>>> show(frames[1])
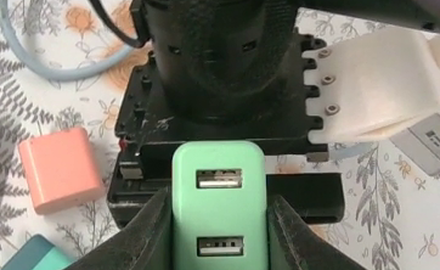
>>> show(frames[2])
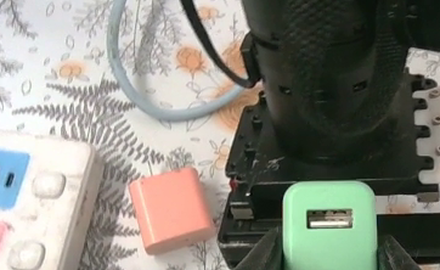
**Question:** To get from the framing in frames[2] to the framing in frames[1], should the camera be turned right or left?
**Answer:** Right

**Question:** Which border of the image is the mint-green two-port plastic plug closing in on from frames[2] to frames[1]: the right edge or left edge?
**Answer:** Left edge

